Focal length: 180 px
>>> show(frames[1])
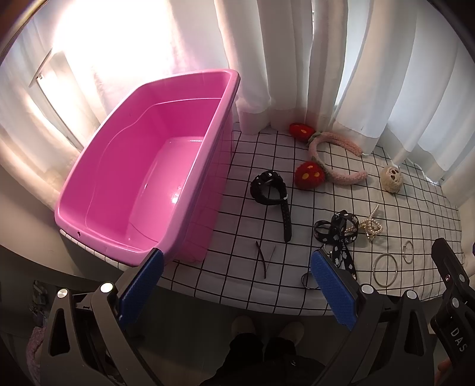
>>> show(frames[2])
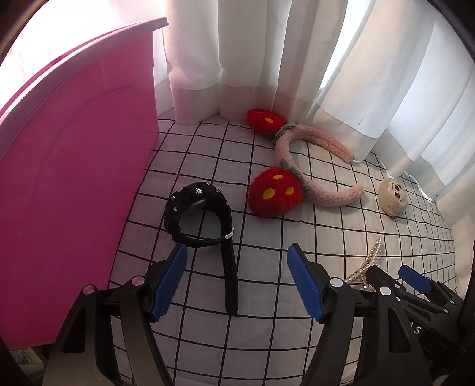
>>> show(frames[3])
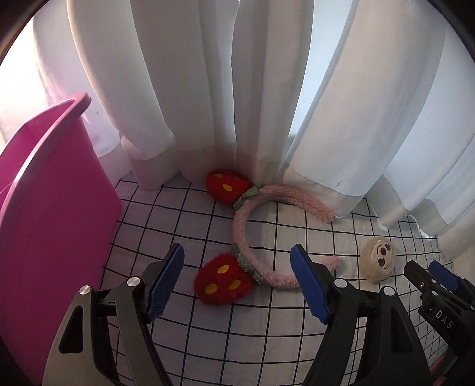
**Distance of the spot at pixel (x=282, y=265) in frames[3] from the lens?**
222 mm

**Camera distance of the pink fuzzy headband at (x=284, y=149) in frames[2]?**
232 mm

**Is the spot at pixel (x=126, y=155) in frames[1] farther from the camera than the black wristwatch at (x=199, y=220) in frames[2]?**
yes

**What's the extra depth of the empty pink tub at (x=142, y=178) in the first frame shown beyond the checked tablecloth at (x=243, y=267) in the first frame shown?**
95 mm

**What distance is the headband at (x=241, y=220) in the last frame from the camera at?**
222 mm

